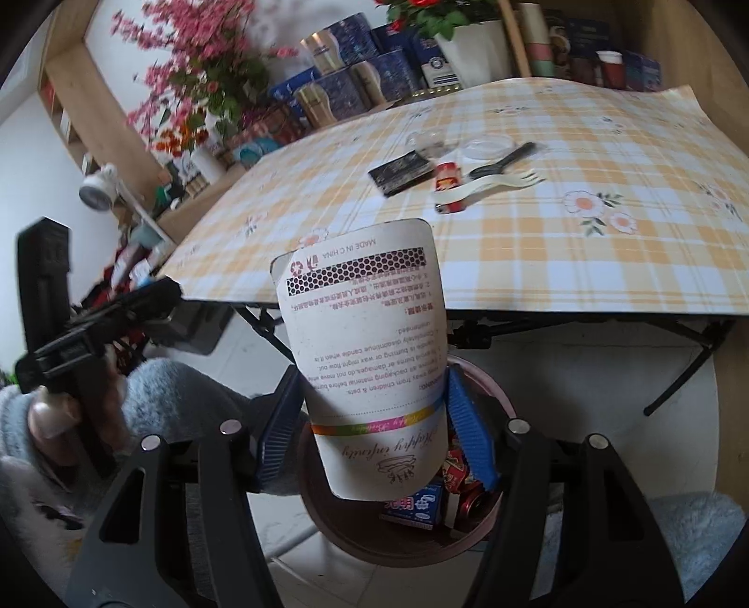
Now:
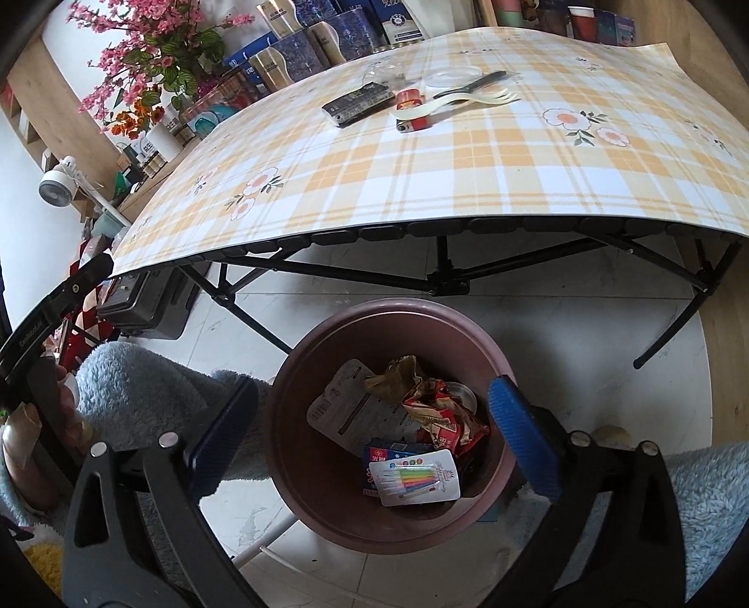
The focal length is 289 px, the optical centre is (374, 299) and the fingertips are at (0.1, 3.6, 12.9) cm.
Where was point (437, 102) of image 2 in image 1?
[472, 186]
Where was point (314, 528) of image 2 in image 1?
[332, 540]
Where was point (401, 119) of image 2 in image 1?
[439, 203]
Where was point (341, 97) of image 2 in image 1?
[386, 165]
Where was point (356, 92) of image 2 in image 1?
[399, 161]
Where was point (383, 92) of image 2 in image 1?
[424, 166]
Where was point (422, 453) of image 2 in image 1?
[433, 486]
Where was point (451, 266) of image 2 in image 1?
[473, 323]
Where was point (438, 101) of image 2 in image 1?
[472, 185]
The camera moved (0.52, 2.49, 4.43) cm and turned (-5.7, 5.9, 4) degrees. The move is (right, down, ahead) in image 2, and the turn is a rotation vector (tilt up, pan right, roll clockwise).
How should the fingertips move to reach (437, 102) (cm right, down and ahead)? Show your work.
Match in image 1: (472, 186)
Lens distortion: too large to triangulate
Estimated depth ≈ 18.1 cm
Right of the camera ≈ 4.9 cm
Down from the camera ≈ -15.2 cm
Offset = (right, down, depth) − fingertips = (4.9, -15.2, 18.1) − (0.1, 3.6, 12.9) = (4.8, -18.8, 5.2) cm
Between the fingers? no
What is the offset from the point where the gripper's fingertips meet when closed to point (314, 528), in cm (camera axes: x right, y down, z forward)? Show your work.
Match in image 1: (332, 540)
Lens distortion: too large to triangulate
Estimated depth ≈ 20.1 cm
Right of the camera ≈ -5.6 cm
Down from the camera ≈ 21.4 cm
Offset = (right, down, depth) − fingertips = (-5.6, 21.4, 20.1) − (0.1, 3.6, 12.9) = (-5.7, 17.8, 7.2) cm
Between the fingers? no
